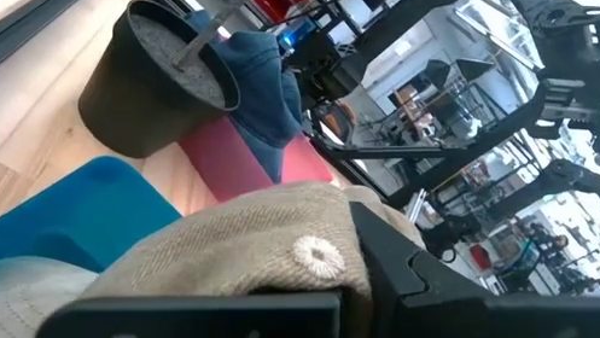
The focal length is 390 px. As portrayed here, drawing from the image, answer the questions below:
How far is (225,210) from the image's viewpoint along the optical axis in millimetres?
80

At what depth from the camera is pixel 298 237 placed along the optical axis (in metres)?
0.072

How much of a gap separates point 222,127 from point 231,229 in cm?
33.0

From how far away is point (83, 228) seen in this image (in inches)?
9.27

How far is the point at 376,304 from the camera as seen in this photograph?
72 millimetres

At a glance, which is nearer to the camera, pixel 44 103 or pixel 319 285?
pixel 319 285

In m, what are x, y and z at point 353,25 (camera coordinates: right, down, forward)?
(0.555, -1.493, 4.006)

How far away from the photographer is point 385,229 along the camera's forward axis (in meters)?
0.086

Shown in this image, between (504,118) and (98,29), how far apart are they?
0.779 metres

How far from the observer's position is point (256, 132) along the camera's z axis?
435 mm

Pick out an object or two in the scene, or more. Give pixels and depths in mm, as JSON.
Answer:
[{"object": "black pot", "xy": [155, 86], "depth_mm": 292}]

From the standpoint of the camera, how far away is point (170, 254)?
2.89 inches

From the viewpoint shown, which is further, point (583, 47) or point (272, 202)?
point (583, 47)

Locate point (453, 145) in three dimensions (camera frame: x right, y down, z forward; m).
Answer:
(0.342, -0.053, 0.862)

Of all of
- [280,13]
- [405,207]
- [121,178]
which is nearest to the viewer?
[121,178]

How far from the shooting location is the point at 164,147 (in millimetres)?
403

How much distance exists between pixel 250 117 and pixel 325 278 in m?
0.372

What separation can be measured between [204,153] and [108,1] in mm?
248
